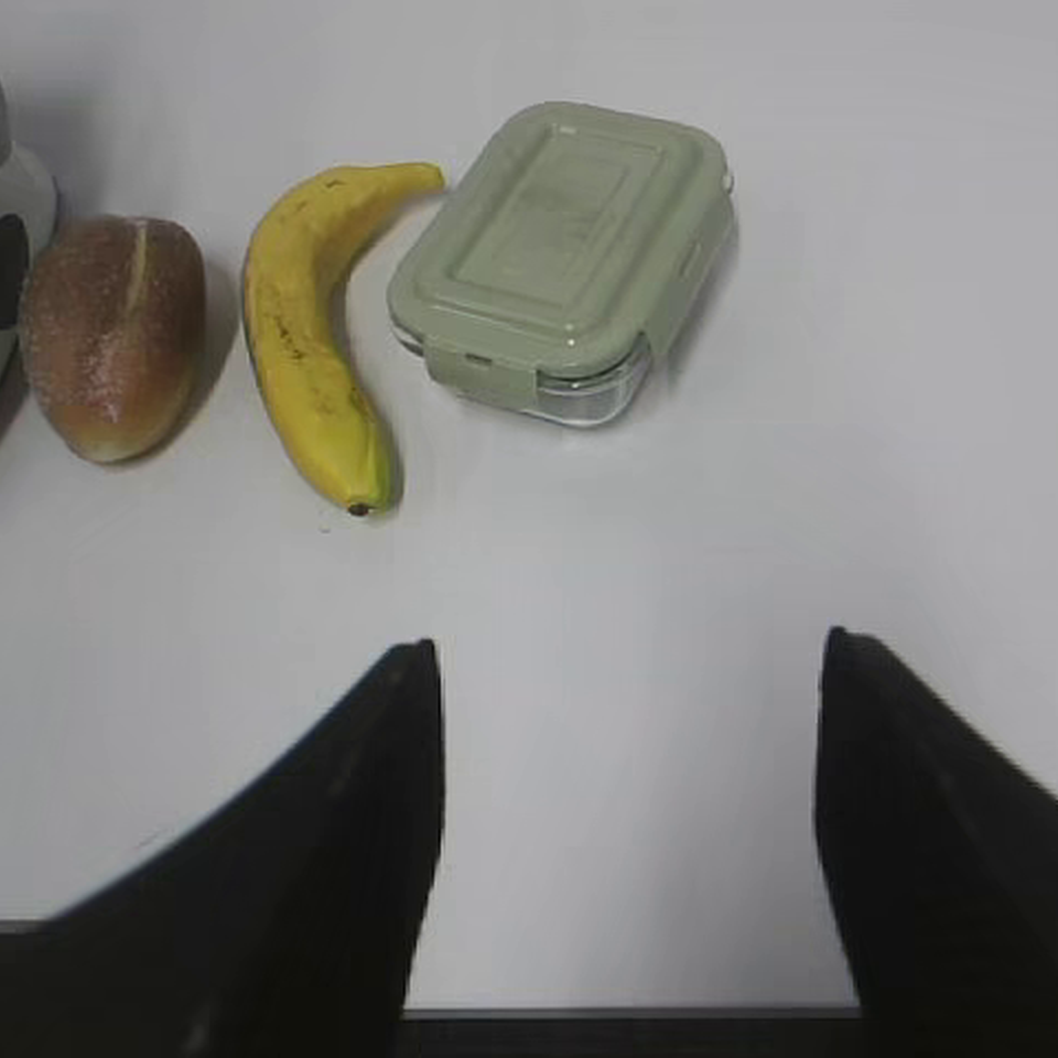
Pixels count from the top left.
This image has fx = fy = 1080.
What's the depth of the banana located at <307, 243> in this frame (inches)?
Roughly 17.9 in.
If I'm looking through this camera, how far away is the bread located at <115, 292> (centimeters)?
The camera is 41.2 cm from the bread located at <115, 292>.
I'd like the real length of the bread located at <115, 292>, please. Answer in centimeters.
Roughly 9.8 cm at its longest.
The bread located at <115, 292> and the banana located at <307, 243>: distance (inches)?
3.1 in or so.
